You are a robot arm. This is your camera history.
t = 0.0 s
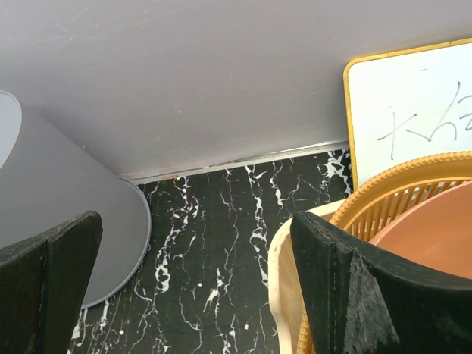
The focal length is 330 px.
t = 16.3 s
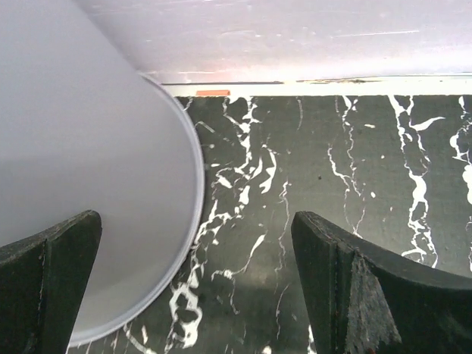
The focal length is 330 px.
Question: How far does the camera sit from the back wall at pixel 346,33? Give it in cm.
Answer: roughly 23.8 centimeters

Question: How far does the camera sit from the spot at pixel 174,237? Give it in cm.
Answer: roughly 25.7 centimeters

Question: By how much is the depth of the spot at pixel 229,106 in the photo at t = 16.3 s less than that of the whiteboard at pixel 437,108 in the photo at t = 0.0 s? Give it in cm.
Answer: 14.5 centimeters

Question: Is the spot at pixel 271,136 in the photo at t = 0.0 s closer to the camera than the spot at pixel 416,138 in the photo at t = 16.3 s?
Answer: nope

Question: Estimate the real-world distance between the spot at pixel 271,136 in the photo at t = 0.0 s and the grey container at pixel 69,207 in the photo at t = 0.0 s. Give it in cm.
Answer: roughly 32.4 centimeters

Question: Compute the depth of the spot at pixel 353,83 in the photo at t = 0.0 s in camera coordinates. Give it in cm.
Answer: roughly 44.3 centimeters

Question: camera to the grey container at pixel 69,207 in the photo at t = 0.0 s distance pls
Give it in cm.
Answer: roughly 39.4 centimeters

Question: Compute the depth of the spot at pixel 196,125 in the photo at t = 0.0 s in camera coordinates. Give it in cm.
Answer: roughly 52.1 centimeters

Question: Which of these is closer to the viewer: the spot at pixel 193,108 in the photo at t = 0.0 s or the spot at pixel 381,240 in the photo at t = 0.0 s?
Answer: the spot at pixel 381,240 in the photo at t = 0.0 s

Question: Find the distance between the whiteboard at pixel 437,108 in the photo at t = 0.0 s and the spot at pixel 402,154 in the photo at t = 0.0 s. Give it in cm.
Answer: roughly 7.0 centimeters

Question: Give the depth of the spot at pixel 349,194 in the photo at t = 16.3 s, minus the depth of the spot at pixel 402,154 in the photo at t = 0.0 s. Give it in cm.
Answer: -19.4 centimeters

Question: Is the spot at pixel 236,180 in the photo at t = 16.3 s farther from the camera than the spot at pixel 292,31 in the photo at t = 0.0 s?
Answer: nope

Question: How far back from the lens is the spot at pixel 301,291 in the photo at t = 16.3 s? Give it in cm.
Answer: roughly 23.3 centimeters

